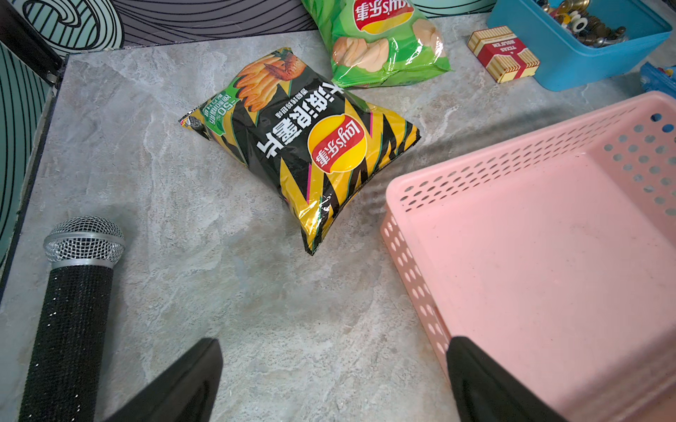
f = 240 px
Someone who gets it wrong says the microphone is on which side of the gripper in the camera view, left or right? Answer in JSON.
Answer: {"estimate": "right"}
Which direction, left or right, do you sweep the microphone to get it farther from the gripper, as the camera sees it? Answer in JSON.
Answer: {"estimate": "left"}
